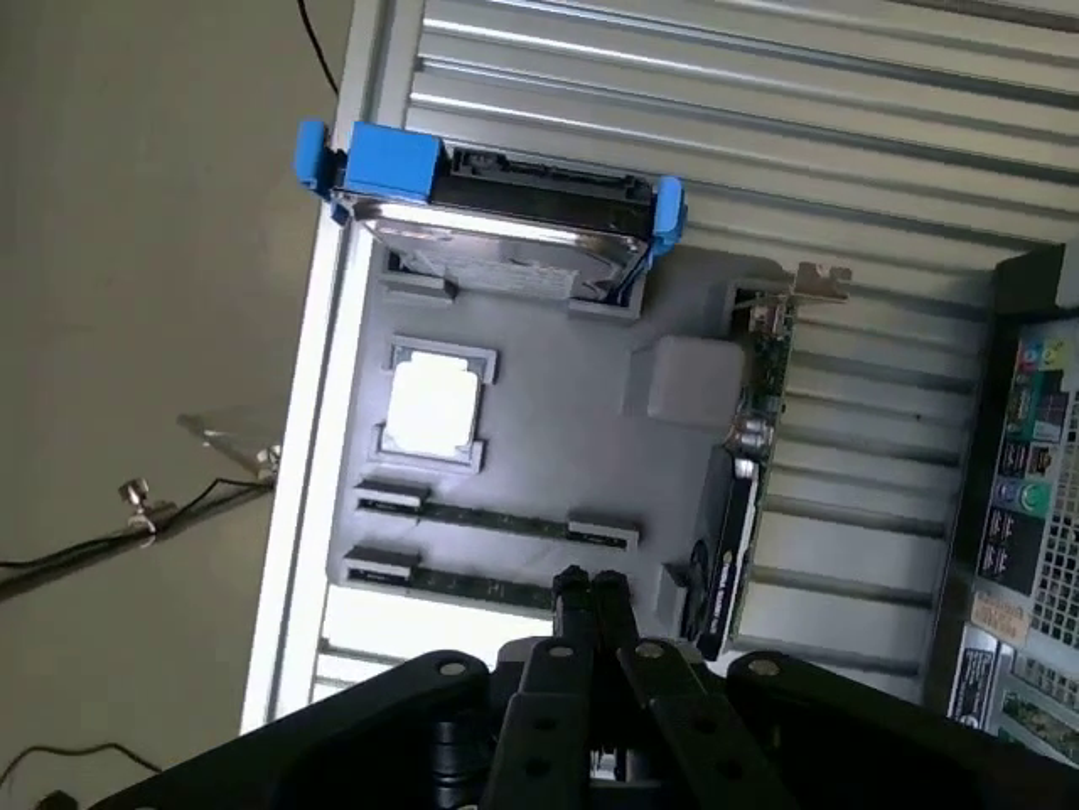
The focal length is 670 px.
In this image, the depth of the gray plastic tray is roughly 0.349 m.
